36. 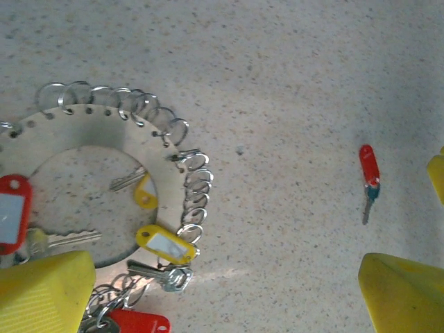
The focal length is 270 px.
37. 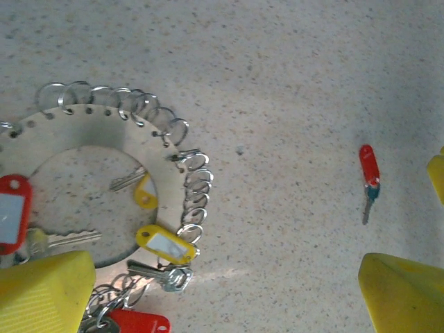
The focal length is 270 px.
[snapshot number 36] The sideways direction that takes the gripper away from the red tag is right.
